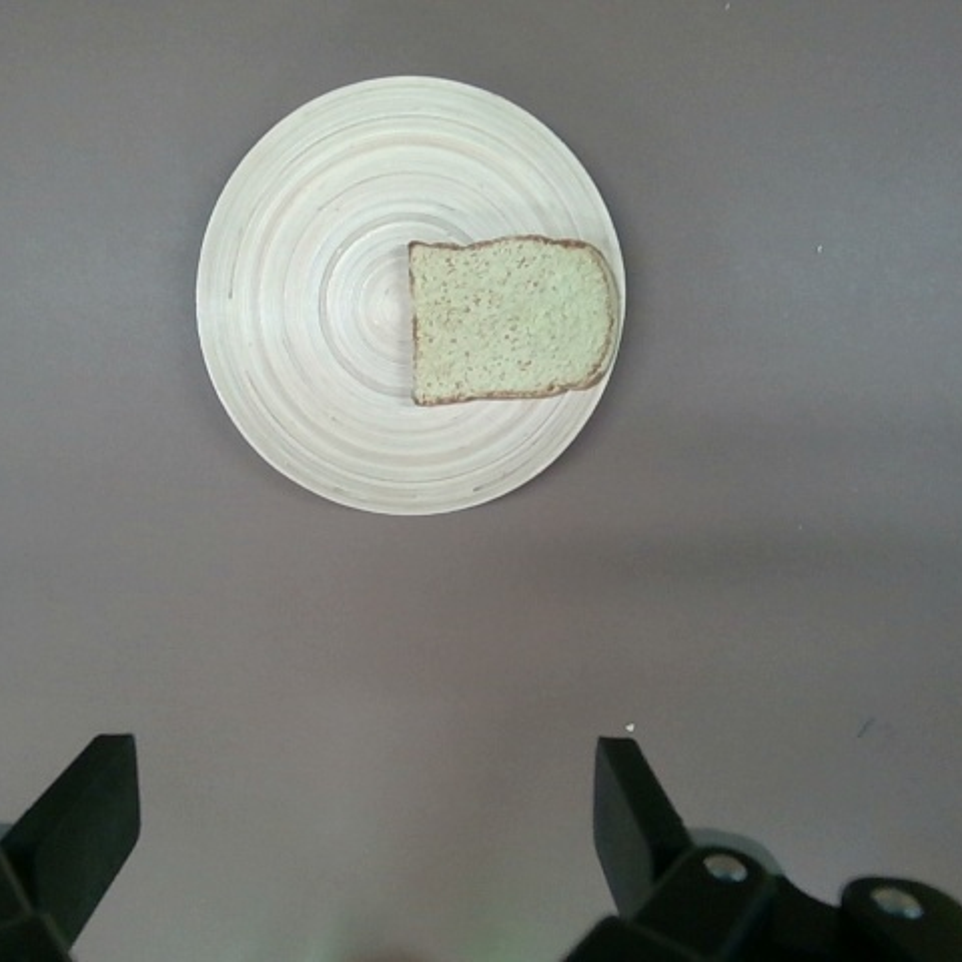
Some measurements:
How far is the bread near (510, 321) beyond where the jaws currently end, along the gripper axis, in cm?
approx. 39.3 centimeters
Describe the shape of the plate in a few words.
Round and flat
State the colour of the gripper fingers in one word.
Black
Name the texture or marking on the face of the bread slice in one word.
Speckled
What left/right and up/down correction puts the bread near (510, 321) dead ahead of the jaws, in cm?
7.6 centimeters to the right and 14.6 centimeters up
